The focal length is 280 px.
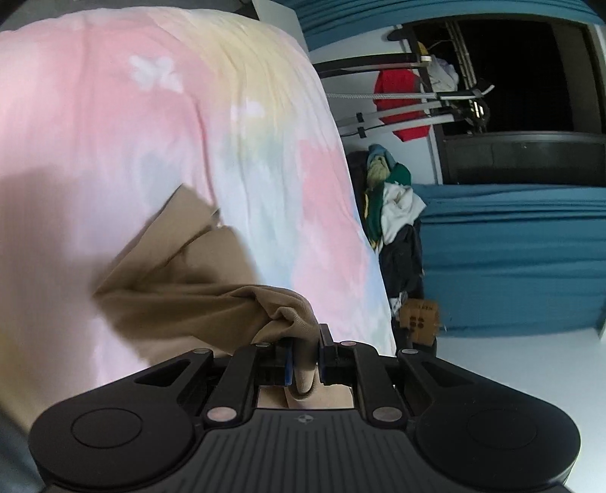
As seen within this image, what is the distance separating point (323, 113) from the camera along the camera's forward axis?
22.12 inches

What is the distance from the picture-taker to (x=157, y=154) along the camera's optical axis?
0.803 ft

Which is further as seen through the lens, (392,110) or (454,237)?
(454,237)

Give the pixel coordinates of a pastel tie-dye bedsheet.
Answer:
[114,114]

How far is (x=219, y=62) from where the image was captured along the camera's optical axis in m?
0.312

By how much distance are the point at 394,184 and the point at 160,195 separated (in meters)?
1.311

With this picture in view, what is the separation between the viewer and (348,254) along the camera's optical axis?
69.5cm

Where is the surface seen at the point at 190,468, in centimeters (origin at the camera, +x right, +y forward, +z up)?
(-2.4, 4.4, -4.3)

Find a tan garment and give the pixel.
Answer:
(178, 281)

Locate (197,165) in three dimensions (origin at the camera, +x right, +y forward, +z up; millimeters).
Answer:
(-121, 293, 113)

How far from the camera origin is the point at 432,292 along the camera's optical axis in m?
2.016

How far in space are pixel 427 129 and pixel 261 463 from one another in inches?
58.36

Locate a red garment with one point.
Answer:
(402, 102)

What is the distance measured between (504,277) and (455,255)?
0.441 metres

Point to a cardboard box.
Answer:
(420,319)

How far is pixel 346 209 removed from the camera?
0.690 meters

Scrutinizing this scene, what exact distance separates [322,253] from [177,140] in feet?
1.261

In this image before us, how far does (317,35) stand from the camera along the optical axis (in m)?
1.271

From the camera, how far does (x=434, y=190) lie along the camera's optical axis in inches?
63.32

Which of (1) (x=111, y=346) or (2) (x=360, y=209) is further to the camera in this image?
(2) (x=360, y=209)

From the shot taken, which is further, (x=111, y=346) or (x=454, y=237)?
(x=454, y=237)
